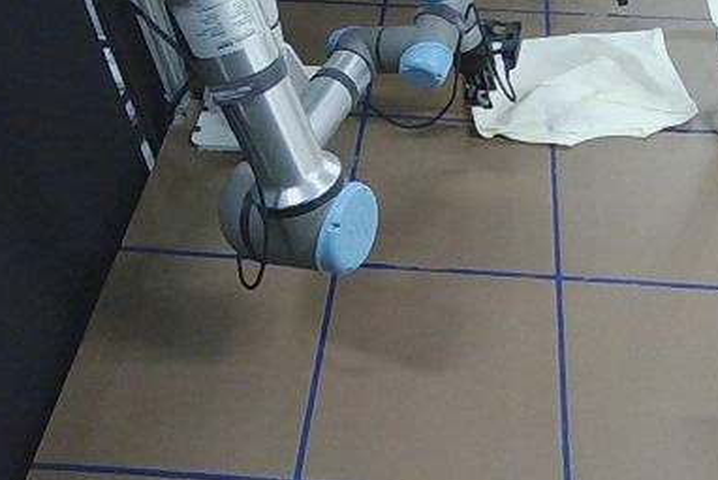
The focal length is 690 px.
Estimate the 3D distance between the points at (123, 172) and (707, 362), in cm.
113.7
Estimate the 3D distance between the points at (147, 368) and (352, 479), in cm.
39.0
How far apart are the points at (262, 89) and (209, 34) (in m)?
0.073
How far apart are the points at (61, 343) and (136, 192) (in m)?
0.349
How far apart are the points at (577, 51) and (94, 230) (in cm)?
109.4
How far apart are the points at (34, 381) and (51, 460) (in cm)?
14.7
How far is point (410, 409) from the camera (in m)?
1.089
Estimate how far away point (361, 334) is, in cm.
116.3
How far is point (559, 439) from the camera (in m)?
1.059
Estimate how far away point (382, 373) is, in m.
1.123
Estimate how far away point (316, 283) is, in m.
1.224
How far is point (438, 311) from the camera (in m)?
1.193
